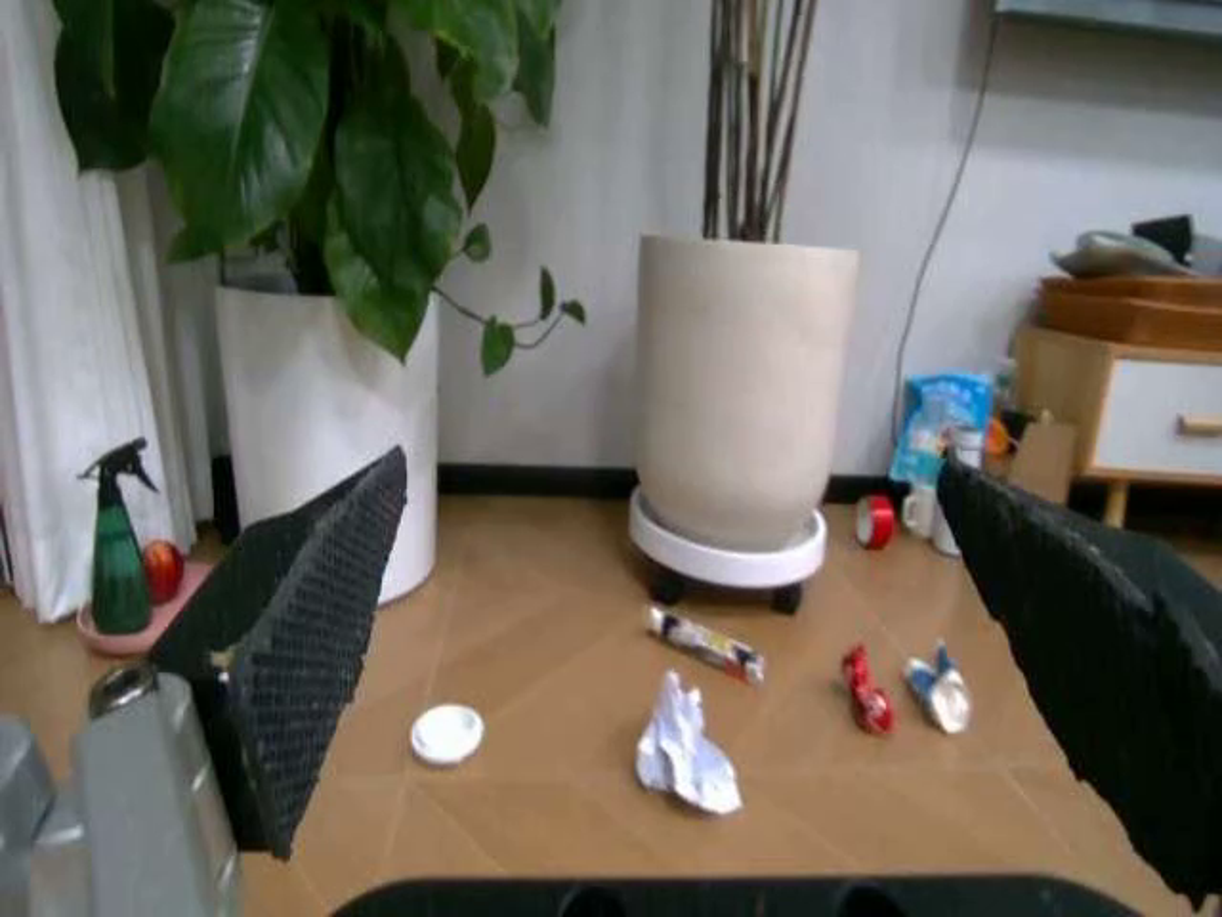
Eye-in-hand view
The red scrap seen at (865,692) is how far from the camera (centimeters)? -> The depth is 91.4 cm.
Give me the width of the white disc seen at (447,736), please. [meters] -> My estimate is 0.099 m.
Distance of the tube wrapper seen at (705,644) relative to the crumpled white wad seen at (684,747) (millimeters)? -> roughly 244 mm
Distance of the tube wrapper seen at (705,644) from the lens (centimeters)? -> Close to 101.5 cm.
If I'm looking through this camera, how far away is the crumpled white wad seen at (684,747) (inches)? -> Maybe 30.9 in.
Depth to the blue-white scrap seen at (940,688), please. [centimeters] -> Estimated at 91.1 cm.
